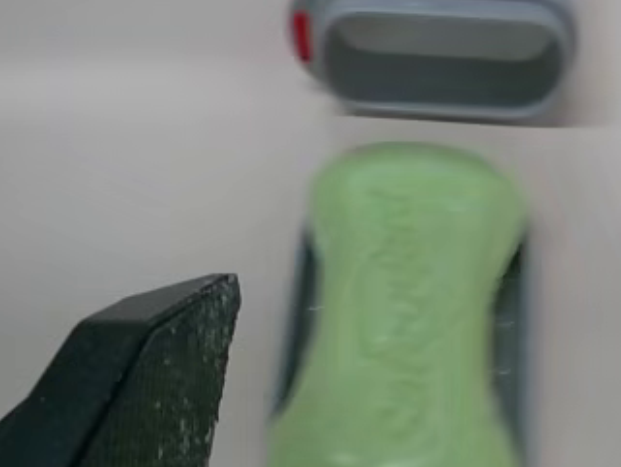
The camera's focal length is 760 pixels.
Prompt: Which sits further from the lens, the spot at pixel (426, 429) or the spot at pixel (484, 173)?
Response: the spot at pixel (484, 173)

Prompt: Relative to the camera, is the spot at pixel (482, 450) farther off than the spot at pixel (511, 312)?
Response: no

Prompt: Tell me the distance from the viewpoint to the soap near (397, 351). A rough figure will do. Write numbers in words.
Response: one hundred forty-one millimetres

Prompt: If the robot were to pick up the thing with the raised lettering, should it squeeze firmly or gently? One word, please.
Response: Gently

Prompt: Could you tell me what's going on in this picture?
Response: A pale green, waisted object with raised lettering, much like a bar of soap, lies on a dark base on a light surface. Behind it is a grey, rounded item with an oblong opening, and a dark, scuffed gripper finger reaches in from the lower left. The picture is rather blurry.

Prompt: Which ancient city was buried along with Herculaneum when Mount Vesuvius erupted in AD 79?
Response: Pompeii

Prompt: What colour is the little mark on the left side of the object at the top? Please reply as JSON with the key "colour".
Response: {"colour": "red"}

